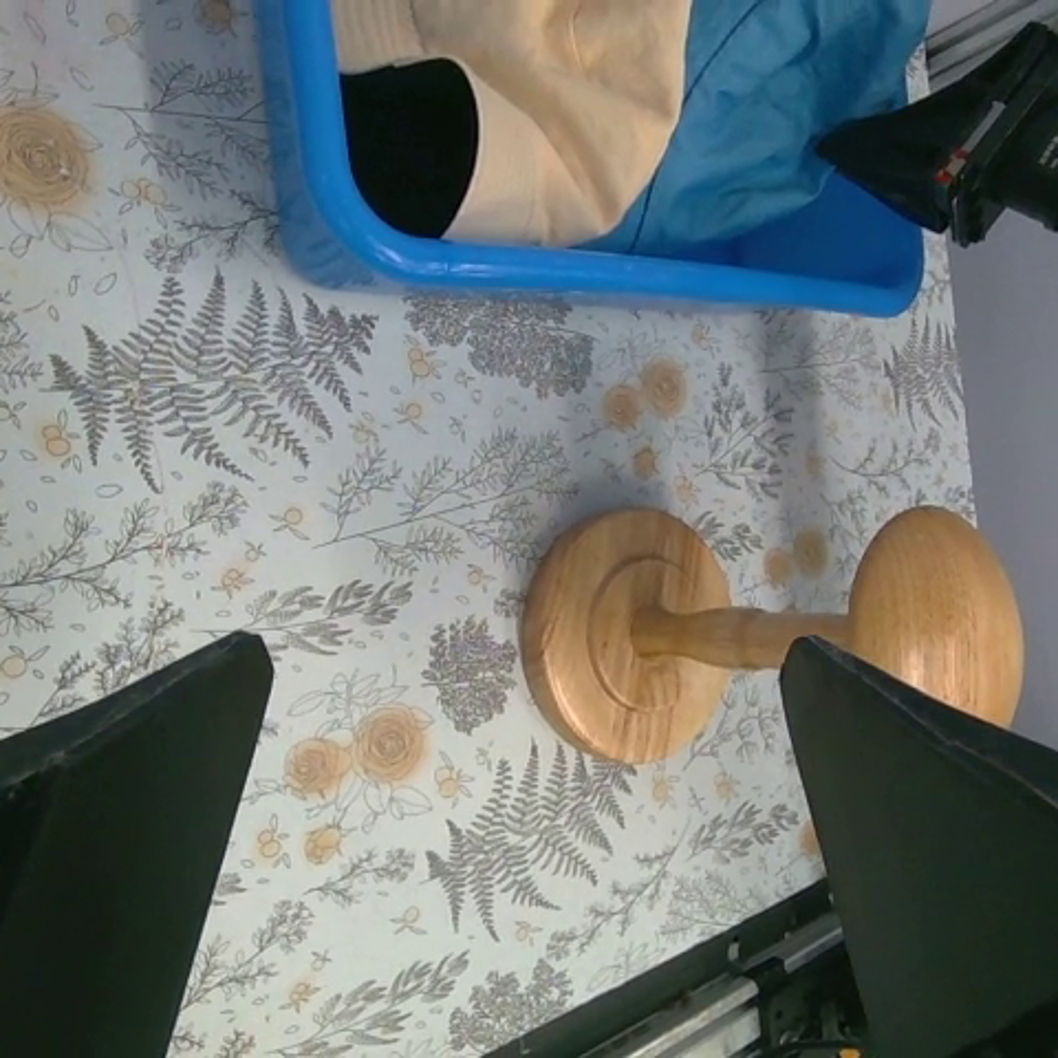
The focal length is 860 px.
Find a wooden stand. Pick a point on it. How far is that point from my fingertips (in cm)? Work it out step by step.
Where the fingertips would meet: pixel (521, 648), depth ~ 14.9 cm
Wooden stand: pixel (633, 629), depth ~ 50.3 cm
Forward = object depth - fingertip depth = 50.3 - 14.9 = 35.4 cm
Right of the fingertips ~ 5.6 cm
Down from the fingertips ~ 3.3 cm
Distance = sqrt(forward**2 + right**2 + down**2) = sqrt(35.4**2 + 5.6**2 + 3.3**2) = 36.0 cm
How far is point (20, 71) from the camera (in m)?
0.36
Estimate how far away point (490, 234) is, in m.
0.38
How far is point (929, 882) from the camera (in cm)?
9.6
